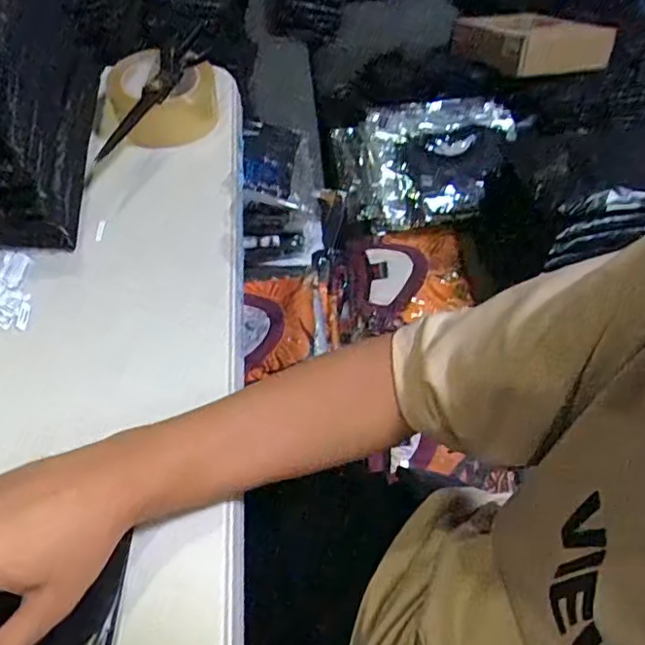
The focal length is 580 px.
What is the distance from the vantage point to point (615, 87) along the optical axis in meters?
1.176

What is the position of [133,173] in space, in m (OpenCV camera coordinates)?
(-0.191, -0.151, 0.592)

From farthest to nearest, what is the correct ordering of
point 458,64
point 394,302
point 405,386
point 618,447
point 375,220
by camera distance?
point 458,64 → point 375,220 → point 394,302 → point 405,386 → point 618,447

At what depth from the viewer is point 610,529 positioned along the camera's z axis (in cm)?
31.6

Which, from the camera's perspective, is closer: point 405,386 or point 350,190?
point 405,386

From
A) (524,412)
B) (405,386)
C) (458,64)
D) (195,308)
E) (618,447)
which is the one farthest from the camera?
(458,64)

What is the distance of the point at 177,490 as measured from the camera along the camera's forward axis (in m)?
0.378

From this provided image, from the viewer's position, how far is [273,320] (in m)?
0.920

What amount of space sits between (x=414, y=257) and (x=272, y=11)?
73.2 cm

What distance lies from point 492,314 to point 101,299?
344 mm

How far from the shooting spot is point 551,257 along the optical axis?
30.19 inches

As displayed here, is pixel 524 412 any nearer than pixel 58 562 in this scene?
No

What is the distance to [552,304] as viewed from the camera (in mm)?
374

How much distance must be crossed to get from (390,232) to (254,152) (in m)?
0.274

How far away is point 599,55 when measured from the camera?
1.192m

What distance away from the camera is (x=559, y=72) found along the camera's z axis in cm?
121.0

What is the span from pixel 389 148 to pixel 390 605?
2.576 ft

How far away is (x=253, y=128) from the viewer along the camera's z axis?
3.168ft

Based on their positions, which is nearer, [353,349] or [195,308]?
[353,349]

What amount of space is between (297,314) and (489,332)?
51.8 centimetres

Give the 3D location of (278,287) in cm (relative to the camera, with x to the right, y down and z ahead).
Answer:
(-7.2, -5.8, 95.2)

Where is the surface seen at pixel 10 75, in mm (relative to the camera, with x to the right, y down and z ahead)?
(-256, -202, 479)

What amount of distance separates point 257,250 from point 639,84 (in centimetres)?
86.5
